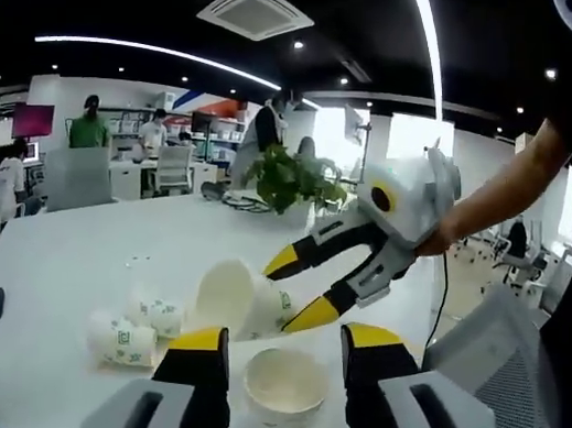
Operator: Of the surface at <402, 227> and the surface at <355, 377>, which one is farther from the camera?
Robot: surface at <402, 227>
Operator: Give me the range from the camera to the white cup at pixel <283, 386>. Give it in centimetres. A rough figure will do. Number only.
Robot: 15
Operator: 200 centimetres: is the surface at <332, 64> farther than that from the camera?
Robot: yes
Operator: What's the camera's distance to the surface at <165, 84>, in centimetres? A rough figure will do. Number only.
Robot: 439
